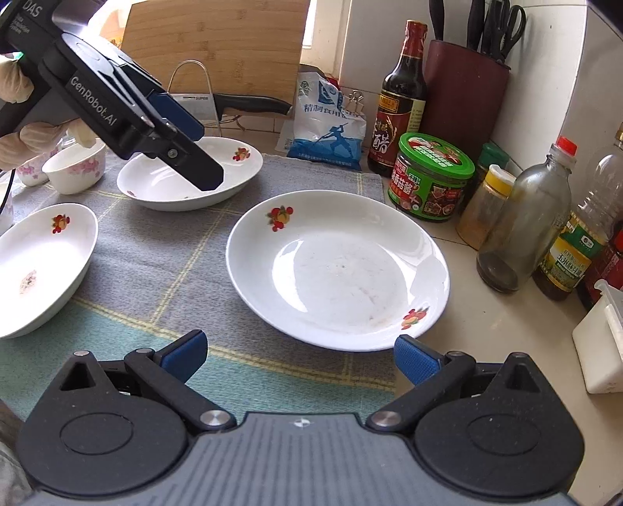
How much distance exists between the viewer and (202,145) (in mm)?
376

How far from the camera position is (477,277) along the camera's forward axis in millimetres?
273

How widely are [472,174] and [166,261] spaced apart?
0.36 meters

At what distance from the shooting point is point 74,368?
6.5cm

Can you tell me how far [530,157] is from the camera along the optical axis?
0.25 m

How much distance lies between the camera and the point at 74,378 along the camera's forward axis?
63 millimetres

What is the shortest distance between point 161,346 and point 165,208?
0.15 meters

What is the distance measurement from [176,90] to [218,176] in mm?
384

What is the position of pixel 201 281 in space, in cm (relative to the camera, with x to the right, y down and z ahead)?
(-8.4, 1.2, 23.2)

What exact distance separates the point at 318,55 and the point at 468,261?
0.49m

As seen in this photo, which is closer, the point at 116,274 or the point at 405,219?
the point at 116,274

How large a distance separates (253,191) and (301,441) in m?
0.32

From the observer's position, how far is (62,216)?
0.793 ft

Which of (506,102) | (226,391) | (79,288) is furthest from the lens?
(506,102)

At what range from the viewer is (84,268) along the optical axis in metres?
0.19

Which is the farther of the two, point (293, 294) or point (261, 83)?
point (261, 83)

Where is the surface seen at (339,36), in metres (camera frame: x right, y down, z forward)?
(0.076, -0.460, 0.439)

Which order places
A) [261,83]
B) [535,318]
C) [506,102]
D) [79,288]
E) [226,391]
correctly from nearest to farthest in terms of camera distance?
[226,391]
[79,288]
[535,318]
[506,102]
[261,83]

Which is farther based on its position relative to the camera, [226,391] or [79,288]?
[79,288]

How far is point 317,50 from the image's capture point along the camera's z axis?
469 millimetres

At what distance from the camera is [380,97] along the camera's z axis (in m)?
0.35

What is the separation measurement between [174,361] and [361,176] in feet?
1.18

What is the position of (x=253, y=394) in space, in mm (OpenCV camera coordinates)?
(-30, 82, 170)
